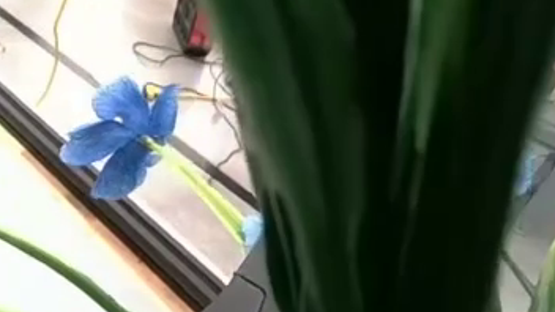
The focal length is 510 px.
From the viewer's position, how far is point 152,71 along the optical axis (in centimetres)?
285.3

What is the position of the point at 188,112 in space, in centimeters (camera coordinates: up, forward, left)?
(22.6, 263.4, 46.4)

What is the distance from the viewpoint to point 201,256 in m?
0.376

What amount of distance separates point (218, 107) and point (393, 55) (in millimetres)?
2765

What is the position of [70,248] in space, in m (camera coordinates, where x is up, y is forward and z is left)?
(-0.064, 0.351, 0.145)

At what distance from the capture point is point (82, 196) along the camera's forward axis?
0.392m

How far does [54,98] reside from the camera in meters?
2.284

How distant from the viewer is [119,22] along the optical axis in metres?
3.229

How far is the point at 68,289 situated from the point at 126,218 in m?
0.071

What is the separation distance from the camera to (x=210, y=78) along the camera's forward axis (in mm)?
3075

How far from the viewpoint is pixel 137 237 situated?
1.215 feet

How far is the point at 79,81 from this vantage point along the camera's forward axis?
2.490 metres

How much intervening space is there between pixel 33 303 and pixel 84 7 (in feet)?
10.852

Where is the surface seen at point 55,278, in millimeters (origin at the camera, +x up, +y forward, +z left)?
(-79, 324, 144)

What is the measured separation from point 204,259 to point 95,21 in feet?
10.134

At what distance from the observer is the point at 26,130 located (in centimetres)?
43.0
